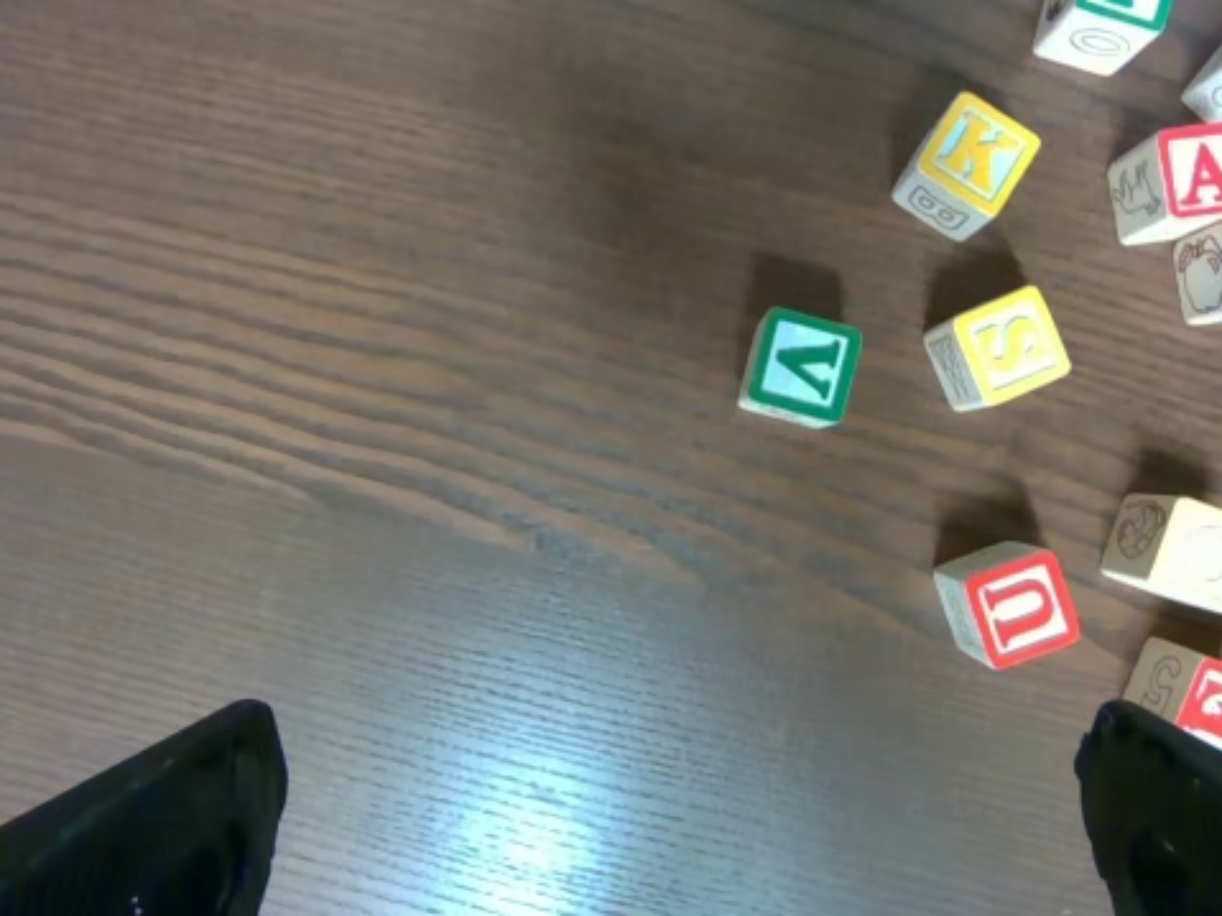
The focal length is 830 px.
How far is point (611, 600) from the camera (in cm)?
28.5
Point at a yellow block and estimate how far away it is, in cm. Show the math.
Position in the image: (978, 154)
Edge pixels: (938, 129), (1018, 179)
Span in the image = √((1018 − 938)² + (179 − 129)²) = 94 px
Physical span ≈ 3.0 cm
Distance from the camera = focal length × physical span ÷ span in the image = 830 × 3.0 ÷ 94 = 26.5 cm
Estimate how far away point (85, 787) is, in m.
0.07
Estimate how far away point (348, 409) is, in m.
0.28
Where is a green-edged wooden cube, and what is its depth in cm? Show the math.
Position in the image: (807, 345)
Edge pixels: (788, 419), (815, 318)
Span in the image = √((815 − 788)² + (419 − 318)²) = 105 px
Physical span ≈ 3.2 cm
Distance from the camera = focal length × physical span ÷ span in the image = 830 × 3.2 ÷ 105 = 25.3 cm
